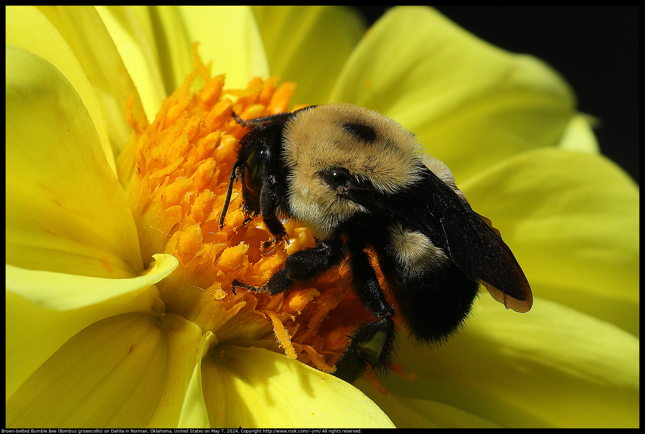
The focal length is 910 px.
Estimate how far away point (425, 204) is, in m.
0.04
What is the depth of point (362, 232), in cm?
4.5
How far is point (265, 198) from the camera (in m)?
0.04
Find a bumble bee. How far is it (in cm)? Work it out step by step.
Position in the image: (374, 217)
Edges: (235, 114), (526, 310)
Apparent size = sqrt((526 - 235)**2 + (310 - 114)**2) = 351 px
Physical size ~ 1.7 cm
Distance from the camera = focal length * physical size / apparent size = 910 * 1.7 / 351 = 4.4 cm
